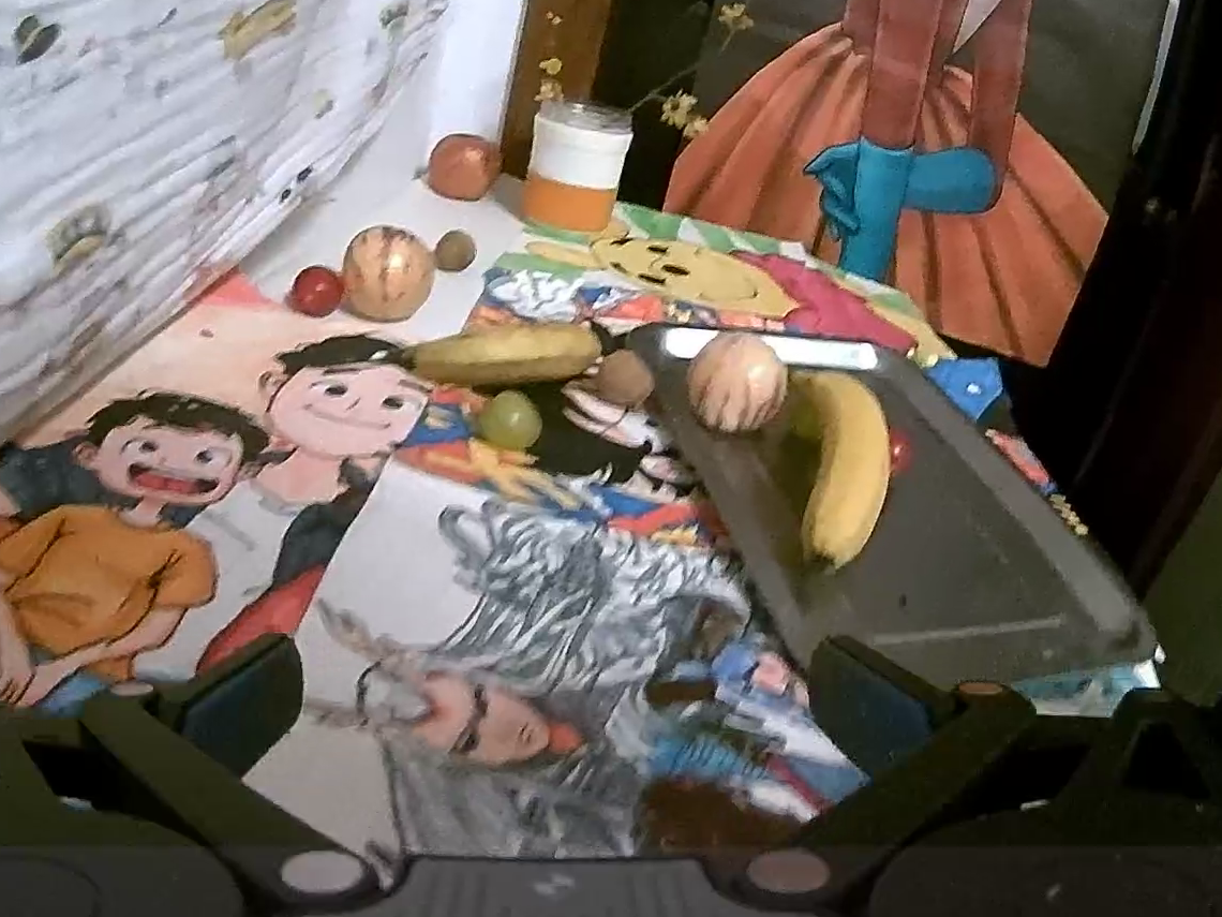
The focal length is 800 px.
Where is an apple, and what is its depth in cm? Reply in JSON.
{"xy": [465, 164], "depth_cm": 66.9}
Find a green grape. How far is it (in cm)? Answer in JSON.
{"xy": [511, 416], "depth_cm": 34.2}
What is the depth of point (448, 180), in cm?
68.0
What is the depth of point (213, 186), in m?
0.320
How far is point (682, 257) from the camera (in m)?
0.667
